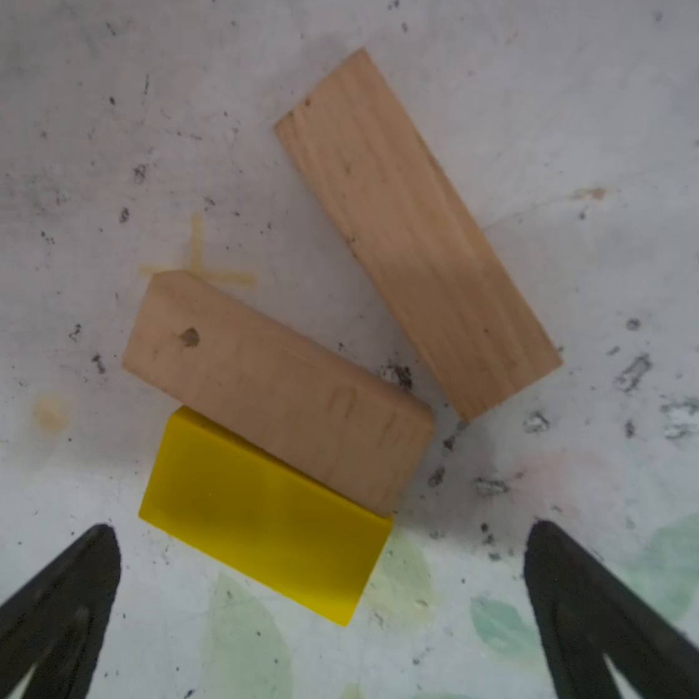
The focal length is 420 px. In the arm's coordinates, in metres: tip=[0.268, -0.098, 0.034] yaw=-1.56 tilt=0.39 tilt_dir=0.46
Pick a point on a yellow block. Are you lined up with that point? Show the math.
Yellow block: at (229, 500)
Where the gripper would land: (327, 528)
Gap right in the image ≈ -0.026 m
Gap up in the image ≈ 0.004 m
Image right, in the arm's axes = (cos(yaw), sin(yaw)) = (cos(-1.56), sin(-1.56)) = (0.011, -1.000)
Image up, in the arm's axes = (-sin(yaw), cos(yaw)) = (1.000, 0.011)
Move = gap right × image right + gap up × image up = -0.026 × (0.011, -1.000) + 0.004 × (1.000, 0.011) = (0.004, 0.026) m
New position = tip + move = (0.268, -0.098) + (0.004, 0.026) = (0.272, -0.072) m
Distance to move = √(0.004² + 0.026²) = 0.026 m
Lined up (within 0.02 m)? 0.026 ≥ 0.02, so no
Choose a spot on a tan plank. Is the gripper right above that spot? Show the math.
Tan plank: at (341, 424)
Where the gripper would land: (327, 528)
Gap right in the image ≈ 0.003 m
Gap up in the image ≈ 0.025 m
Image right, in the arm's axes = (cos(yaw), sin(yaw)) = (cos(-1.56), sin(-1.56)) = (0.011, -1.000)
Image up, in the arm's axes = (-sin(yaw), cos(yaw)) = (1.000, 0.011)
Move = gap right × image right + gap up × image up = 0.003 × (0.011, -1.000) + 0.025 × (1.000, 0.011) = (0.025, -0.003) m
New position = tip + move = (0.268, -0.098) + (0.025, -0.003) = (0.293, -0.101) m
Distance to move = √(0.025² + (-0.003)²) = 0.025 m
Lined up (within 0.02 m)? 0.025 ≥ 0.02, so no
